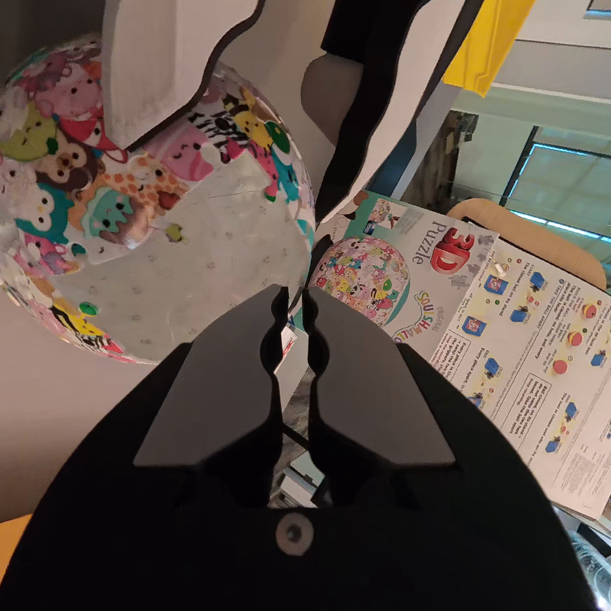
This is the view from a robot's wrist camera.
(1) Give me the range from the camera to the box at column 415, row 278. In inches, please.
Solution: 14.2 in
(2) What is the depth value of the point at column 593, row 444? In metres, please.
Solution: 0.468 m
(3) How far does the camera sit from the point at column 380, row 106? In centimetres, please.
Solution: 12.5 cm
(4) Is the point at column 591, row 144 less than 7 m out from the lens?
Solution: Yes
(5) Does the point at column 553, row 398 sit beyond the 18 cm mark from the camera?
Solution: Yes
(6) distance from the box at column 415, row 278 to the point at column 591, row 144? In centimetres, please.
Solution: 448.3 cm
